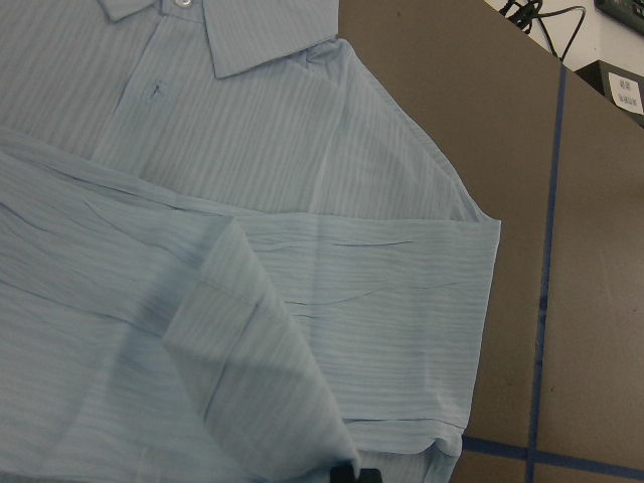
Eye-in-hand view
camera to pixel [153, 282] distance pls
Roughly 25.4 cm.
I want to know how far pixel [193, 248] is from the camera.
Roughly 26.9 cm.
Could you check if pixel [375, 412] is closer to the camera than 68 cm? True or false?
True.
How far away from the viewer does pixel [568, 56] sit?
Roughly 71.0 cm.
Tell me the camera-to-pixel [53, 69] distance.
Roughly 24.8 cm.
